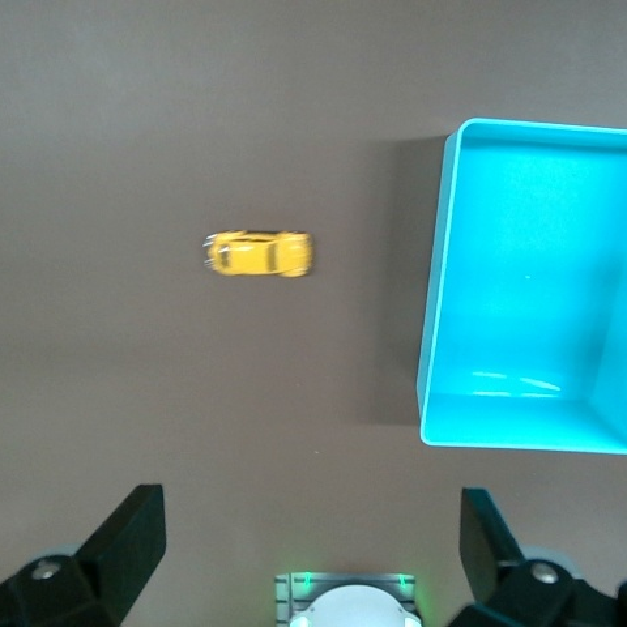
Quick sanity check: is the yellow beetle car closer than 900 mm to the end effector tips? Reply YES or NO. YES
